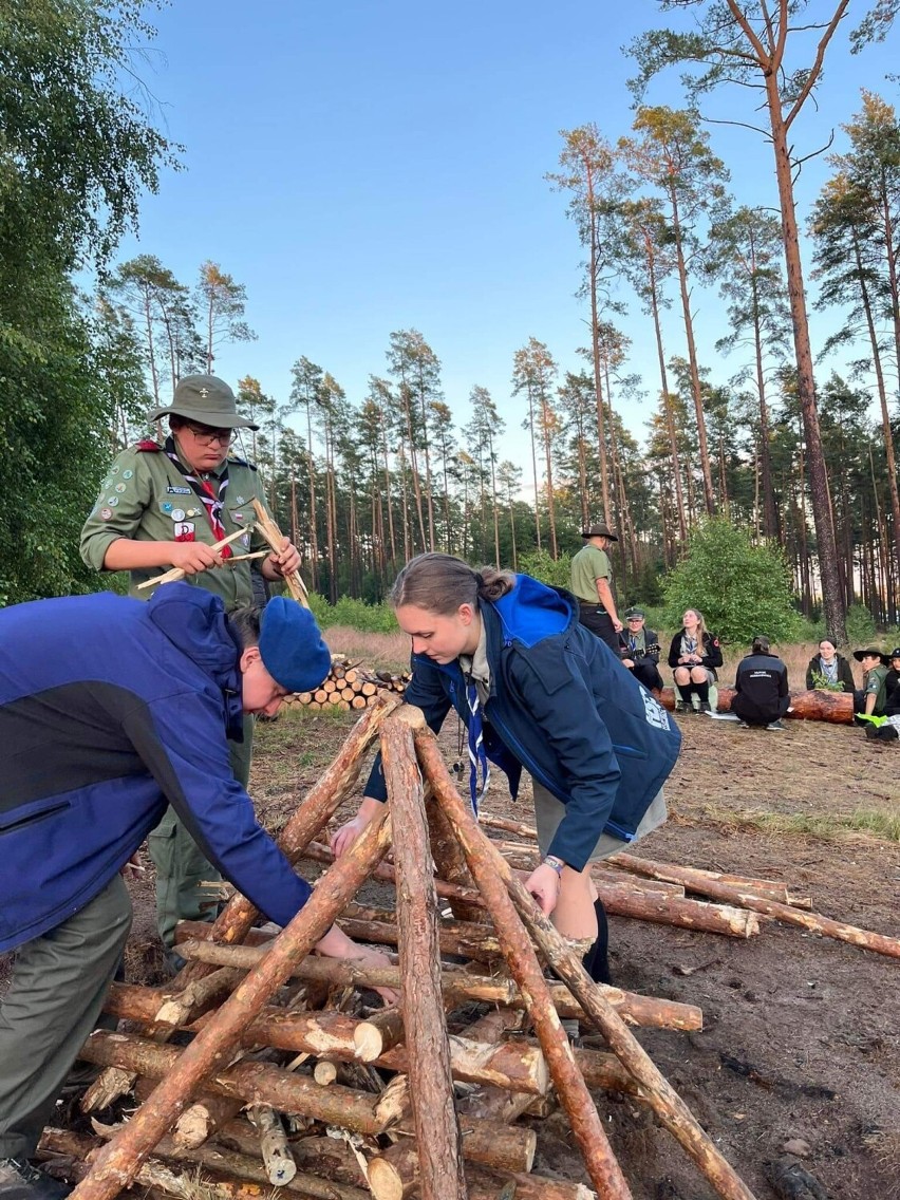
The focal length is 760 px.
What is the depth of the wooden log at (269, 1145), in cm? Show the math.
Edge pixels: (259, 1103), (285, 1186)
Actual span ≈ 23.0 cm
Span in pixels = √((285 - 259)² + (1186 - 1103)²) = 87 px
Depth = focal length × actual span / span in pixels = 760 × 23.0 / 87 = 200.9 cm
